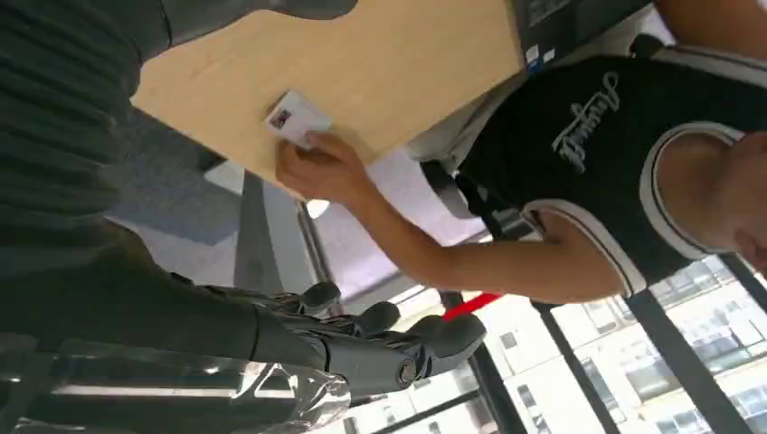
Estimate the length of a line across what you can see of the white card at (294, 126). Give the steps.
True size ~ 6.2 cm
Edges: (284, 139), (313, 104)
Size in the image = sqrt((313 - 284)**2 + (139 - 104)**2) = 45 px
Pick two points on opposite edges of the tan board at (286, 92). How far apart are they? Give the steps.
True size ~ 47.4 cm
Edges: (159, 118), (517, 45)
Size in the image = sqrt((517 - 159)**2 + (118 - 45)**2) = 365 px
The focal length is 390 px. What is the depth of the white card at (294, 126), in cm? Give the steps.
Depth = focal length * true size / size in the image = 390 * 6.2 / 45 = 53.7 cm
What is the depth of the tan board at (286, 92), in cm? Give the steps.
Depth = focal length * true size / size in the image = 390 * 47.4 / 365 = 50.6 cm
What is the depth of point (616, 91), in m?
0.632
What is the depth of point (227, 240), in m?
2.239
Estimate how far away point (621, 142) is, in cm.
60.3
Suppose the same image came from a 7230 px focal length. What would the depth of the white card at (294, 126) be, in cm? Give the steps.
Depth = focal length * true size / size in the image = 7230 * 6.2 / 45 = 996.1 cm
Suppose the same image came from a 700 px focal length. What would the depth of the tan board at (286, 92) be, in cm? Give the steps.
Depth = focal length * true size / size in the image = 700 * 47.4 / 365 = 90.9 cm
